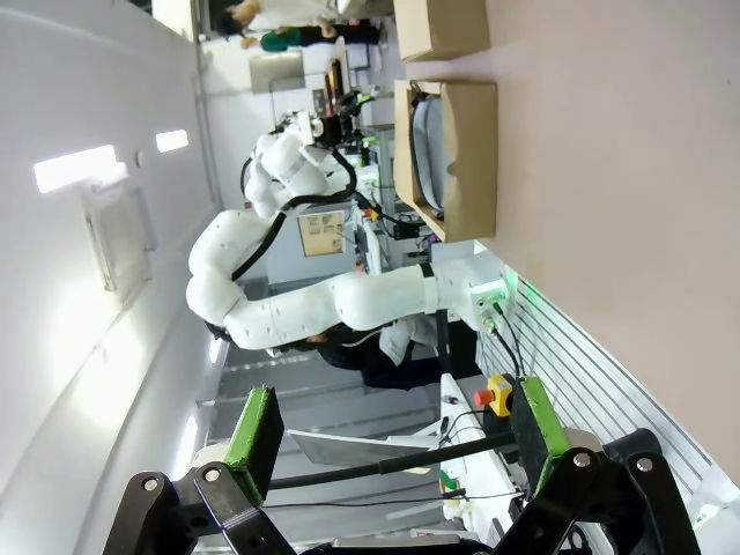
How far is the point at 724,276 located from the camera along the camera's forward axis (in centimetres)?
23.1

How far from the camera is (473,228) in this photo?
0.631 meters

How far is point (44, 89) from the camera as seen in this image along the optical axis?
5.719 ft

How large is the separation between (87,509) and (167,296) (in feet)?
7.107

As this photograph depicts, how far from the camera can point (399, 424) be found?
143.74 inches

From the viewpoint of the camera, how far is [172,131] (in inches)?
156.77

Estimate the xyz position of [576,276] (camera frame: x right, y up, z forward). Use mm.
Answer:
(235, 9, 442)

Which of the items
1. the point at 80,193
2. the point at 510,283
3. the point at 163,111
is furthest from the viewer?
the point at 163,111

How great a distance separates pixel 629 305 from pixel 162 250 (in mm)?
3905

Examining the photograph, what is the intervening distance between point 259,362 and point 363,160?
8.974 feet

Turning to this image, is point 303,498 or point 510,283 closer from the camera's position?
point 510,283

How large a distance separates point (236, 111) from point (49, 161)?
358.4 cm

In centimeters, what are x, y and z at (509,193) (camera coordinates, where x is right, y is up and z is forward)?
(20.0, 13.1, 57.5)

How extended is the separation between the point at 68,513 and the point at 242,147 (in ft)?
15.720

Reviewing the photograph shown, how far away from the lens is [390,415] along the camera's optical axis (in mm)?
3744

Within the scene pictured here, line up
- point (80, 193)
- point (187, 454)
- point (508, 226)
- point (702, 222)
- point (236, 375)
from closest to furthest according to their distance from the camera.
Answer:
point (702, 222)
point (508, 226)
point (80, 193)
point (187, 454)
point (236, 375)

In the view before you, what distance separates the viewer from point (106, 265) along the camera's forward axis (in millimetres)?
2489

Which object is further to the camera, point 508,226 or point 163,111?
point 163,111

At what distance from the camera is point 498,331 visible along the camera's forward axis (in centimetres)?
95.3

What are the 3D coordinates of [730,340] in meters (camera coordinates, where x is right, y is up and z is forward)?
(0.267, -0.041, 0.229)

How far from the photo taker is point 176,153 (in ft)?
13.344

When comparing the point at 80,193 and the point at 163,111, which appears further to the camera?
the point at 163,111

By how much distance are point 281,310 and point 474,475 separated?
0.671 meters
